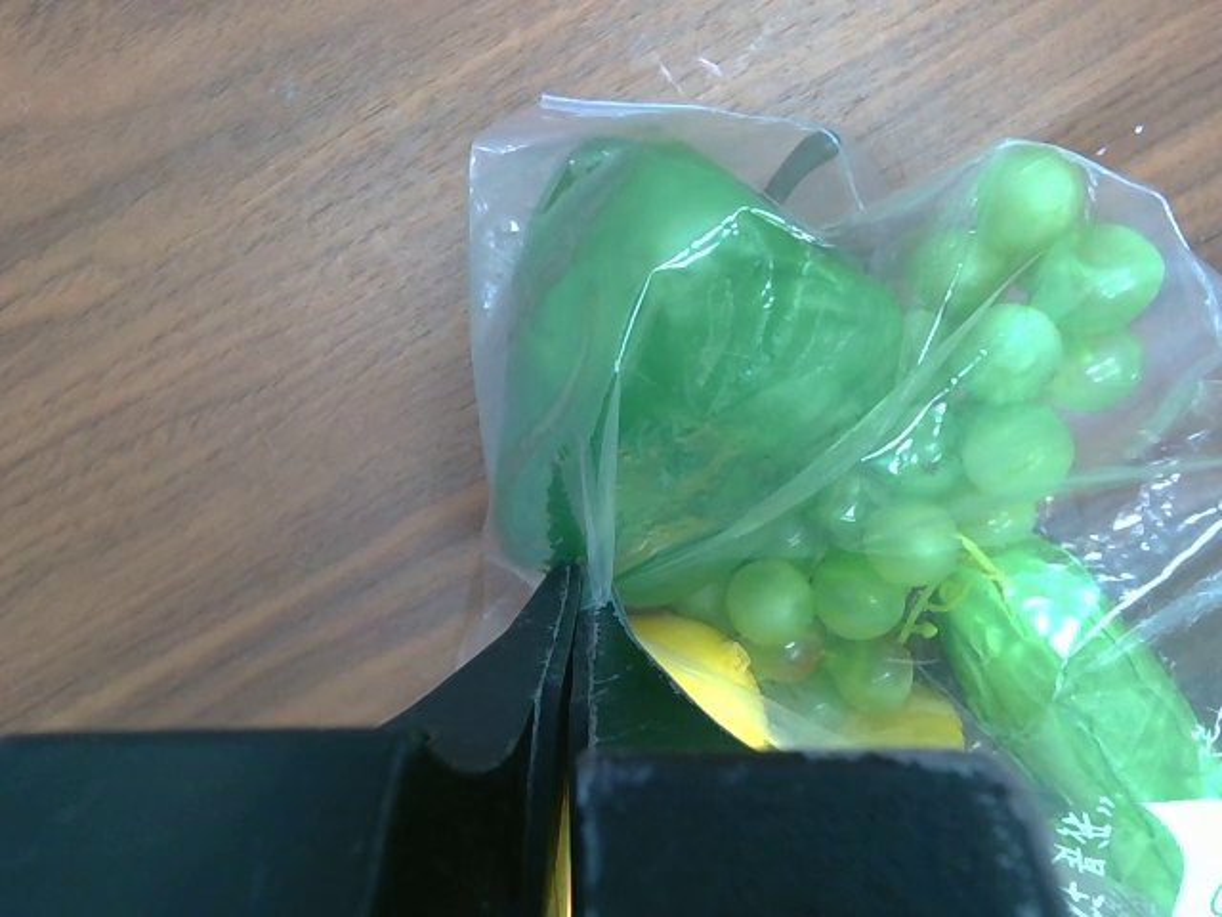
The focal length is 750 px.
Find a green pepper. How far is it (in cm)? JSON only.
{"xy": [697, 344], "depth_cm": 14.3}
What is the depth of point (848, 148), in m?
0.175
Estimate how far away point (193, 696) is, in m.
0.202
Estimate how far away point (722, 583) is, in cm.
16.3
